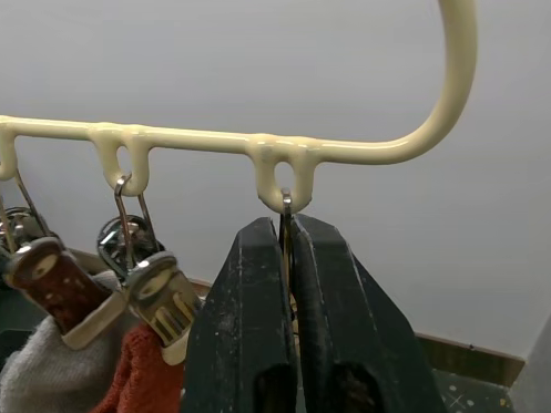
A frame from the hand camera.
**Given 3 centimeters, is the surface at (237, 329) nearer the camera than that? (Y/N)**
N

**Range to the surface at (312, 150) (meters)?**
0.106 meters

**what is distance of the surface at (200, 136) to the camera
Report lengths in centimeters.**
11.4 centimeters

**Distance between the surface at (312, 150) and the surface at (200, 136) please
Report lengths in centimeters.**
3.0 centimeters

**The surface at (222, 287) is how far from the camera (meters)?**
0.074 meters

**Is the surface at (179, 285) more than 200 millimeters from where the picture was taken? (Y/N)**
N

